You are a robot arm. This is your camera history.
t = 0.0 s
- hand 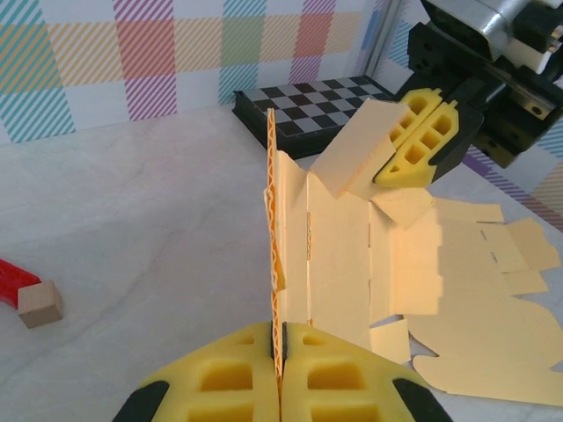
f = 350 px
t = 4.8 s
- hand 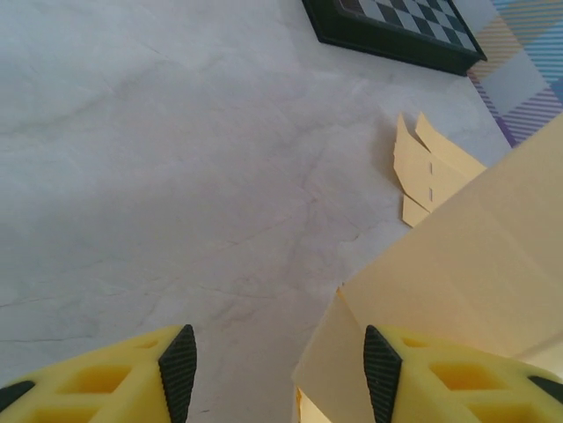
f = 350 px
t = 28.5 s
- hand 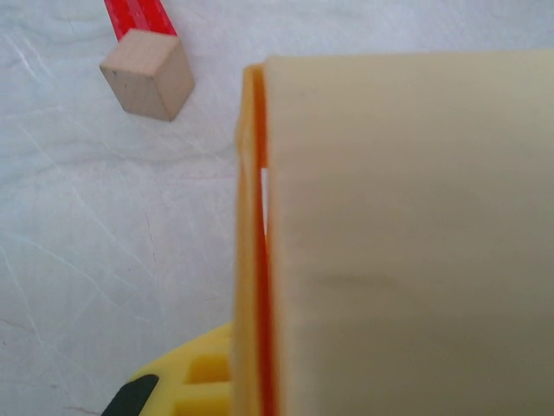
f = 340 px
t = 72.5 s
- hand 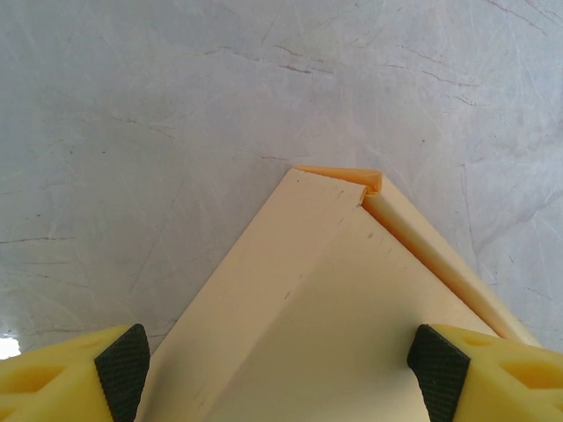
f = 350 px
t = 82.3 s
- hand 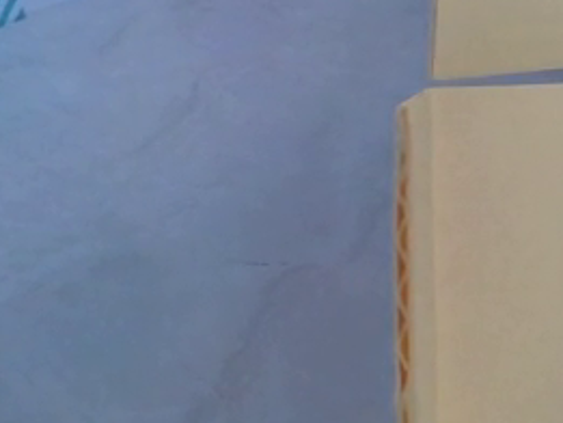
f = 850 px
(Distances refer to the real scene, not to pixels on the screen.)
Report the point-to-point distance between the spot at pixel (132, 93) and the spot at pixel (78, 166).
5.8 centimeters
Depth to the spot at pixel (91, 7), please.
54.9 centimeters
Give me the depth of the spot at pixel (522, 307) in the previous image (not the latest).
17.4 centimeters
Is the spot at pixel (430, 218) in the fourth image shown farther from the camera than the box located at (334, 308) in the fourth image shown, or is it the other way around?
the spot at pixel (430, 218) in the fourth image shown
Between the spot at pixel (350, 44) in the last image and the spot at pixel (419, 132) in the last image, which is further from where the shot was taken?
the spot at pixel (350, 44) in the last image
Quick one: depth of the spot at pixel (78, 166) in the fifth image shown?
45.7 centimeters
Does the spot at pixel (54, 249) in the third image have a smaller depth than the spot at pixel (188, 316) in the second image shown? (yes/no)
yes
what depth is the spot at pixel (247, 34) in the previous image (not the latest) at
9.6 centimeters
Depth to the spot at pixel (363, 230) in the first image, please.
22.3 centimeters
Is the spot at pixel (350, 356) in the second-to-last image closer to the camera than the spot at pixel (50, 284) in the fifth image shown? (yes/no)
yes
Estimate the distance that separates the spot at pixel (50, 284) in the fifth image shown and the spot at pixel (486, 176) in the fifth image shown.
33.3 centimeters
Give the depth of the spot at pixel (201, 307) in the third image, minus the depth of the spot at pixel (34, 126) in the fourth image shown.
4.9 centimeters
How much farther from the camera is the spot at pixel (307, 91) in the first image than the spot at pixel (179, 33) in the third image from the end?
49.9 centimeters
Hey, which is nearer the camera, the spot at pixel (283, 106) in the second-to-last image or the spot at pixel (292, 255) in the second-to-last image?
the spot at pixel (292, 255) in the second-to-last image
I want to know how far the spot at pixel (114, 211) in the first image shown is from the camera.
46.1 centimeters
